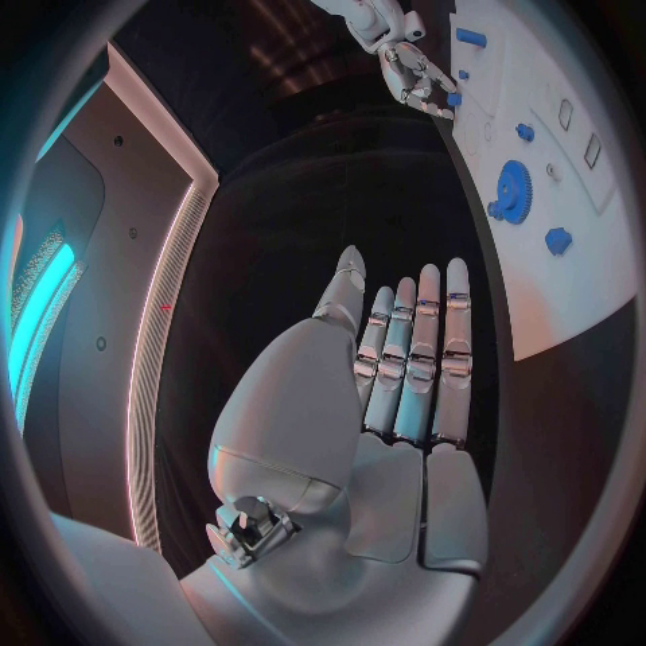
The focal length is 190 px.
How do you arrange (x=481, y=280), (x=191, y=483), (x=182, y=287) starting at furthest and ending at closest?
1. (x=182, y=287)
2. (x=191, y=483)
3. (x=481, y=280)

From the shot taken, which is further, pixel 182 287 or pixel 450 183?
pixel 182 287

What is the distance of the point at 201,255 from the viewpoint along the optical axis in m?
1.00

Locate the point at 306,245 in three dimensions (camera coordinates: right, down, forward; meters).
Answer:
(-0.074, -0.239, 0.657)

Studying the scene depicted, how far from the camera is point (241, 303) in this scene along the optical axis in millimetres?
732

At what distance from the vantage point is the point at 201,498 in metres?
0.62

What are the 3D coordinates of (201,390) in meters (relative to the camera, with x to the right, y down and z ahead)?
(-0.598, 0.251, 0.737)

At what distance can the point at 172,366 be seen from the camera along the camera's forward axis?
2.897ft

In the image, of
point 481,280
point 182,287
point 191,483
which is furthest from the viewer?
point 182,287

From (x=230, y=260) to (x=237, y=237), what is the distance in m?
0.11

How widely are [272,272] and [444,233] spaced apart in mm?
624

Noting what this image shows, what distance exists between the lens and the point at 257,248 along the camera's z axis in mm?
767

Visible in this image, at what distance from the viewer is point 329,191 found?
685mm

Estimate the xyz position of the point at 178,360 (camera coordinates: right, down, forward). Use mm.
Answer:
(-874, 163, 868)

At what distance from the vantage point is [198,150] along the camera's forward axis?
915 millimetres

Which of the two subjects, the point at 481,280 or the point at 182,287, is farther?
the point at 182,287

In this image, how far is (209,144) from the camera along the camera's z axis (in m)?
0.92

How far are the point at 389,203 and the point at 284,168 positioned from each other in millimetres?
639

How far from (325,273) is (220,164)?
1300mm

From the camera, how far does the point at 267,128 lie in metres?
0.95

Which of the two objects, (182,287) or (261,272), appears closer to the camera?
(261,272)

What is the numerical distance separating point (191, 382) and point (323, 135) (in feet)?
4.25

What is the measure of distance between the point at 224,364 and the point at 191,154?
1.27 metres
